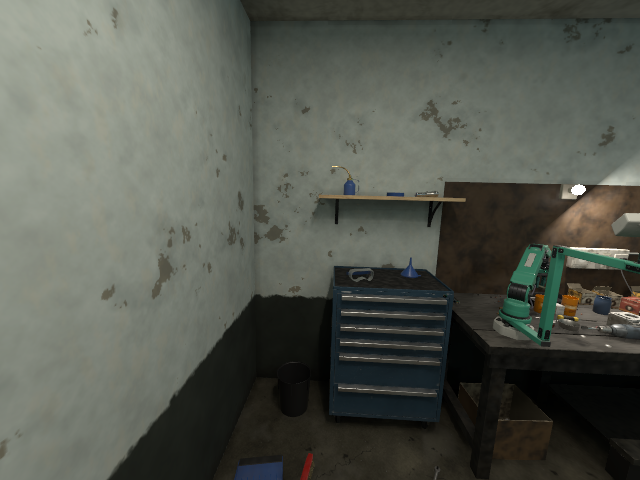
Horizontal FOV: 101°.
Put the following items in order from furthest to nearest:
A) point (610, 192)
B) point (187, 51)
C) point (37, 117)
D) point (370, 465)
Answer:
1. point (610, 192)
2. point (370, 465)
3. point (187, 51)
4. point (37, 117)

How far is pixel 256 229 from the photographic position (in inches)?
77.06

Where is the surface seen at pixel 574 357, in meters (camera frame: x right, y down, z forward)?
(1.200, 0.554, 1.242)

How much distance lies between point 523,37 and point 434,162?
90.5cm

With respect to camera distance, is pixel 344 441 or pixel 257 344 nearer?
pixel 344 441

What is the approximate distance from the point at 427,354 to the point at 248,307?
1.210 m

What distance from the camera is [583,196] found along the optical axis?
1.785 meters

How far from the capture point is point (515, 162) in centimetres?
178.3

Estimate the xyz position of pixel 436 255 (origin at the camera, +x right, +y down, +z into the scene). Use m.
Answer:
(0.848, 0.113, 1.917)

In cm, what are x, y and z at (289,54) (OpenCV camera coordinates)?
(-20.2, -123.1, 174.8)

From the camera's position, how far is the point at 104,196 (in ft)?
2.219

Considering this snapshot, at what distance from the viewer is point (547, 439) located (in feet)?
4.941

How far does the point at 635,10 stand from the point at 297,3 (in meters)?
1.986

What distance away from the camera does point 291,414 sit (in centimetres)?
177.8

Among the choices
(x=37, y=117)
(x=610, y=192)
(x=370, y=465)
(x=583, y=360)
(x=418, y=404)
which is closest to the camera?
(x=37, y=117)

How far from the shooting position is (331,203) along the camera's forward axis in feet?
6.220

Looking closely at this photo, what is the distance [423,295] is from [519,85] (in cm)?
150.6

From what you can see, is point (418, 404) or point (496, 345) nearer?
point (496, 345)

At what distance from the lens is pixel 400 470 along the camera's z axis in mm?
1454

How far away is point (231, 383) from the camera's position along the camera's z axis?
160.7cm

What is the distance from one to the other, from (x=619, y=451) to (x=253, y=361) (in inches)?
87.78

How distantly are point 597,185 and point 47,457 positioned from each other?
2846 millimetres

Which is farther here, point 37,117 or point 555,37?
point 555,37
